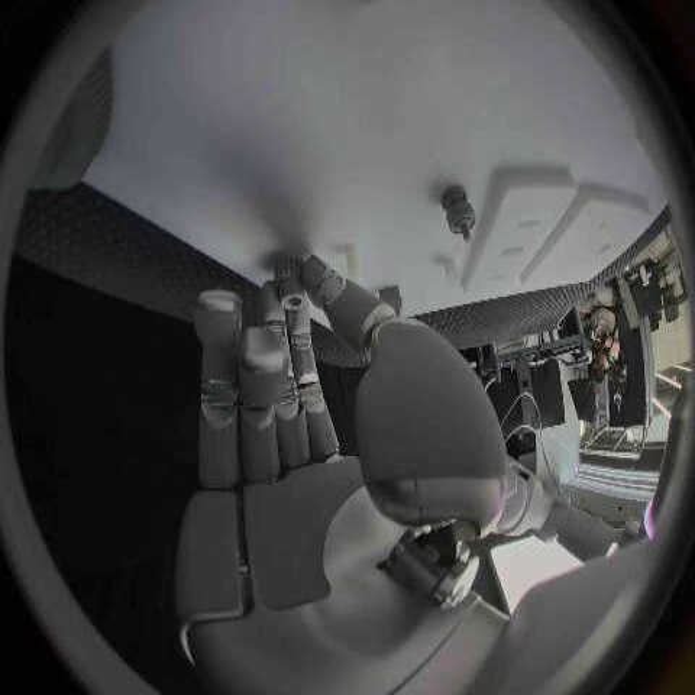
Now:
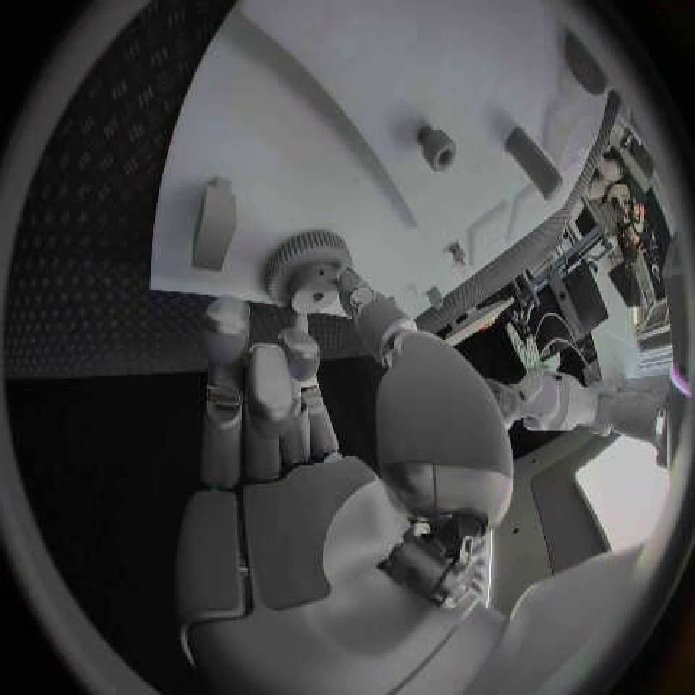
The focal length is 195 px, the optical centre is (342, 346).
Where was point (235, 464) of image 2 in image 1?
on the gripper
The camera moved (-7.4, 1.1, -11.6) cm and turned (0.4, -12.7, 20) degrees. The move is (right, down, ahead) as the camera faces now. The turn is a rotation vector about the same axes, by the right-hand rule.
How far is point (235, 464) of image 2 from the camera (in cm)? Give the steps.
Same point in image 1: it moves with the camera, so can't triangulate
Depth ≈ 7.1 cm
